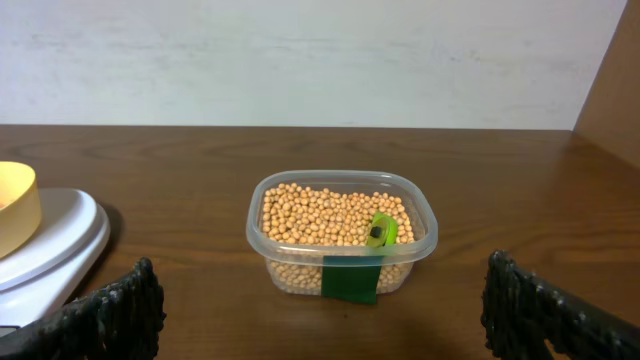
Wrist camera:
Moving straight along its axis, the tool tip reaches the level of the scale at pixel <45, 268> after 139 mm.
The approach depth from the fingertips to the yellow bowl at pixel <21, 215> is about 156 mm.
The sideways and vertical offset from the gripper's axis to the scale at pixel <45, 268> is 227 mm left and 108 mm down.
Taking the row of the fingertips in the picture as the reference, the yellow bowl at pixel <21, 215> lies above it.
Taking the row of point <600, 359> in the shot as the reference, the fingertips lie above it.
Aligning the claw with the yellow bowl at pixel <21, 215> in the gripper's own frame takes 246 mm left and 67 mm down.
